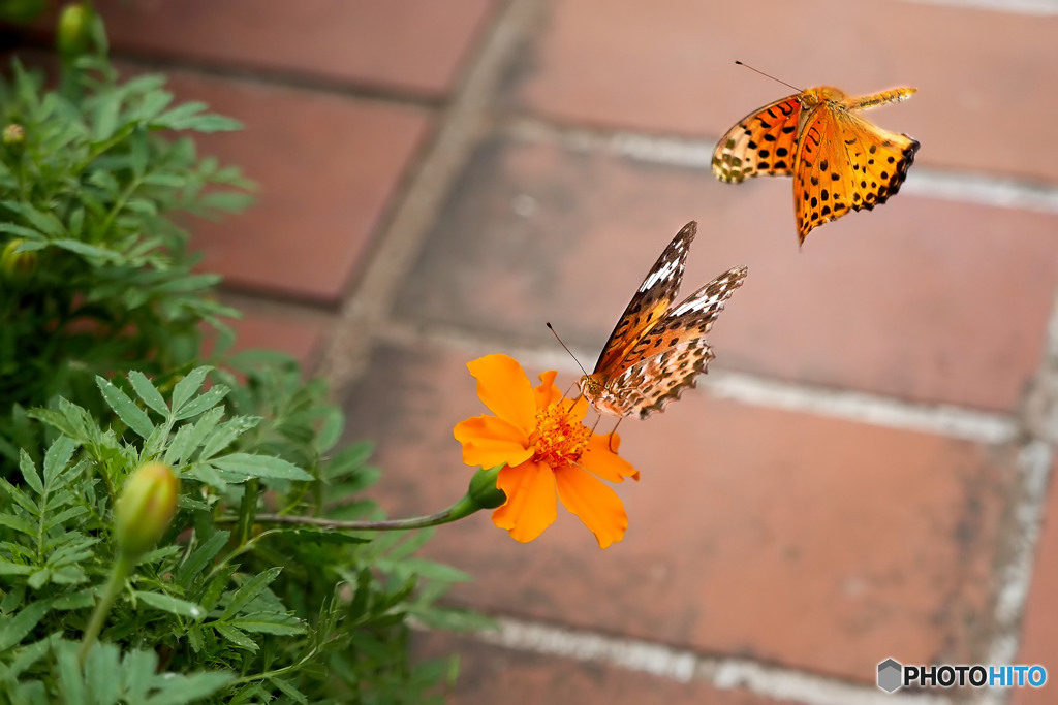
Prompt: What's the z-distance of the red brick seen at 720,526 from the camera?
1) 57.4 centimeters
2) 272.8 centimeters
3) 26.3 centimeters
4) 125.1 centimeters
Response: 1

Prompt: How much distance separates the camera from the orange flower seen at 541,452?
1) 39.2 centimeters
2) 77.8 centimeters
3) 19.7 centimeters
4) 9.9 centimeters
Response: 1

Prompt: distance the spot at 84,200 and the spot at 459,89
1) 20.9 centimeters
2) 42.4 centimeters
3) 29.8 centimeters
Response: 3

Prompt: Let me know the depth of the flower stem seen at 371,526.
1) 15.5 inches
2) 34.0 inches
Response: 1

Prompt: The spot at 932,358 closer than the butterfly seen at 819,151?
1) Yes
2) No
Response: 2

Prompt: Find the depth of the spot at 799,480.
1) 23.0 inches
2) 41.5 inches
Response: 1

